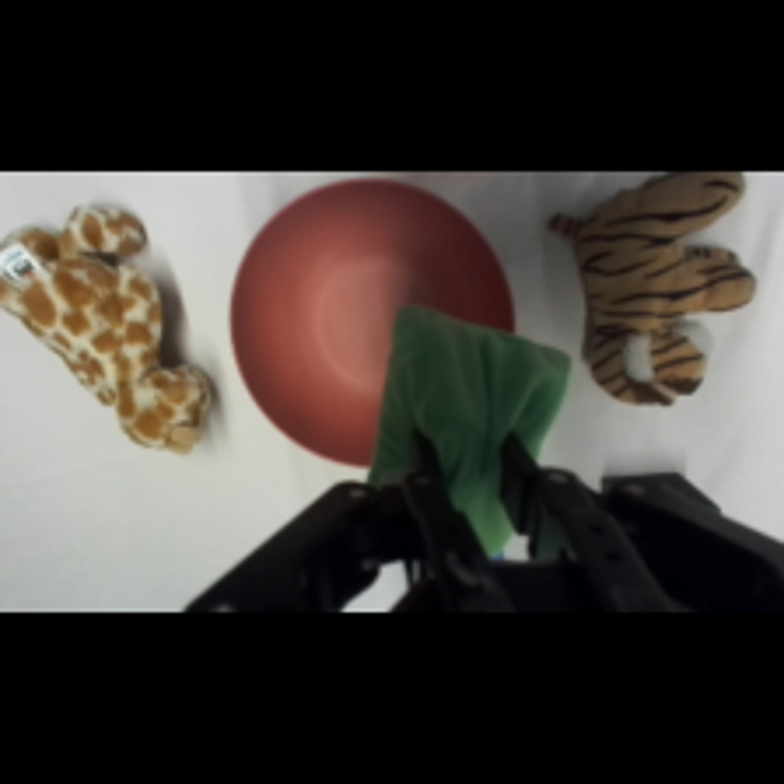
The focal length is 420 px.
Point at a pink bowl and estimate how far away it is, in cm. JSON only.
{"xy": [320, 292], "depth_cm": 31.1}
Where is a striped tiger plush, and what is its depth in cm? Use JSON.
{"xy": [642, 281], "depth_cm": 23.8}
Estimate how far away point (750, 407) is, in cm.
30.0
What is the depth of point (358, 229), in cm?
28.3
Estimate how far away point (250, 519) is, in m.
0.382
